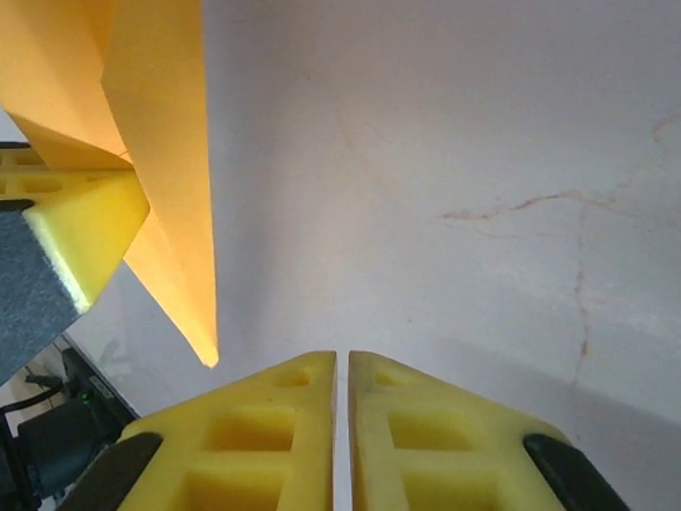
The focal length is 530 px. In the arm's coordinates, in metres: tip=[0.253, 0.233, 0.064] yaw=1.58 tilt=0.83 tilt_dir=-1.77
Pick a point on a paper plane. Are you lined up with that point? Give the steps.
Paper plane: at (156, 65)
Where the gripper would land if lowered straight down: (503, 279)
Error right in the image ≈ -0.079 m
Error up in the image ≈ 0.048 m
Image right, in the arm's axes = (cos(yaw), sin(yaw)) = (cos(1.58), sin(1.58)) = (-0.009, 1.000)
Image up, in the arm's axes = (-sin(yaw), cos(yaw)) = (-1.000, -0.009)
Move = error right * image right + error up * image up = -0.079 * (-0.009, 1.000) + 0.048 * (-1.000, -0.009) = (-0.047, -0.079) m
New position = tip + move = (0.253, 0.233) + (-0.047, -0.079) = (0.206, 0.154) m
Distance to move = sqrt((-0.047)^2 + (-0.079)^2) = 0.092 m
Lined up (within 0.02 m)? 0.092 >= 0.02, so no
